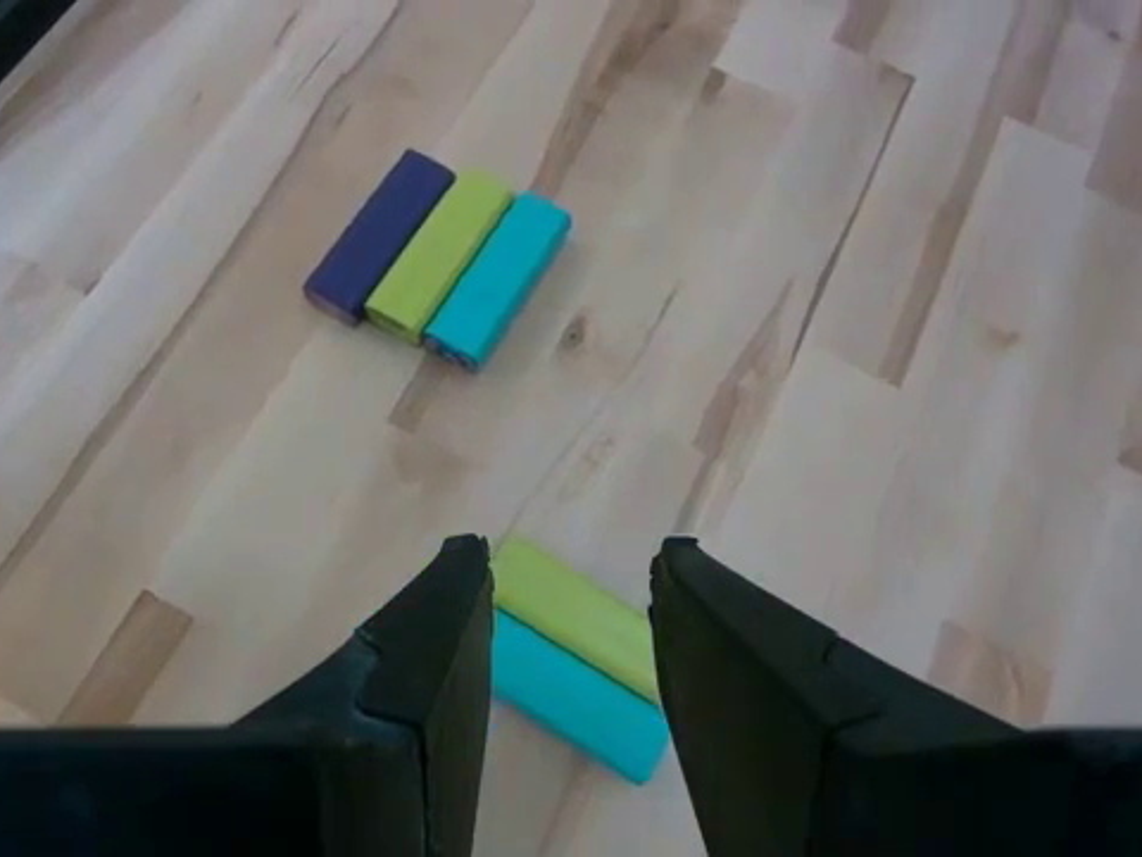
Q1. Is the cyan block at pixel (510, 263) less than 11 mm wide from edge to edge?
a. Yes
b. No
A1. b

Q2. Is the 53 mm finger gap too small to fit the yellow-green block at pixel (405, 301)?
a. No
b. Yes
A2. a

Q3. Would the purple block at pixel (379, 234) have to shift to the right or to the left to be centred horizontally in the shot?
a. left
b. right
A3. b

